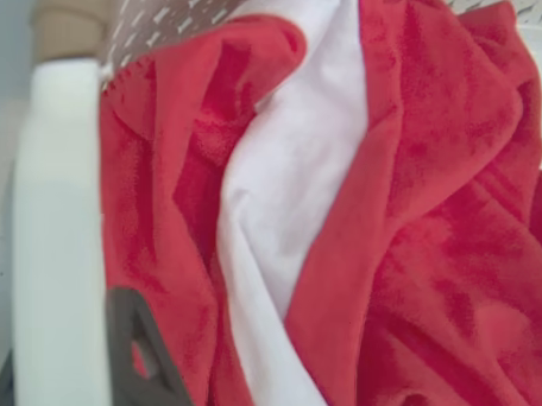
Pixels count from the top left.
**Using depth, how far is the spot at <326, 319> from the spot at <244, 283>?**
2.4 centimetres

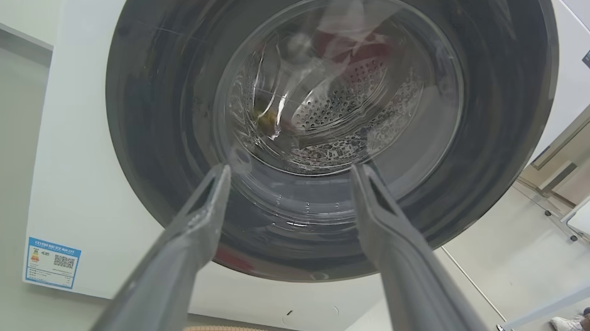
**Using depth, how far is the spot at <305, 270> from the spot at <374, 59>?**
30.2 centimetres

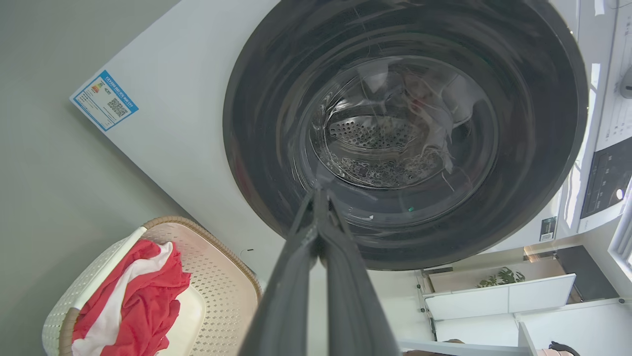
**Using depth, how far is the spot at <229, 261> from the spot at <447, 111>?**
43.4 centimetres

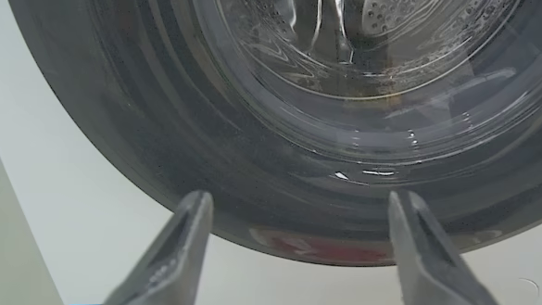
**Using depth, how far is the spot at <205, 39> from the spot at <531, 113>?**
26.4 centimetres

